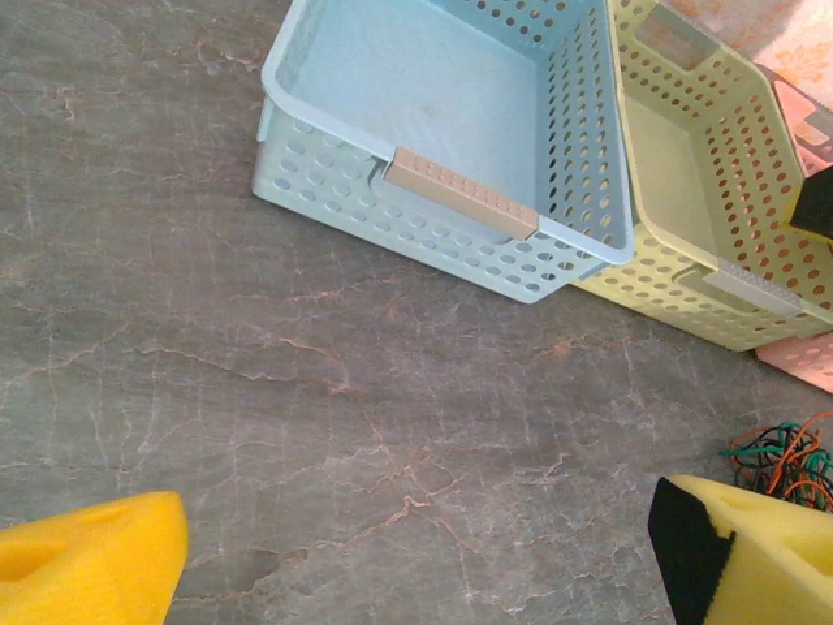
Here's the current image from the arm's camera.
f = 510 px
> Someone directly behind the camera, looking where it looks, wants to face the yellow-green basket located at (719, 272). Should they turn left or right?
right
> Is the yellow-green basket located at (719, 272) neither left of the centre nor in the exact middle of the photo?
yes
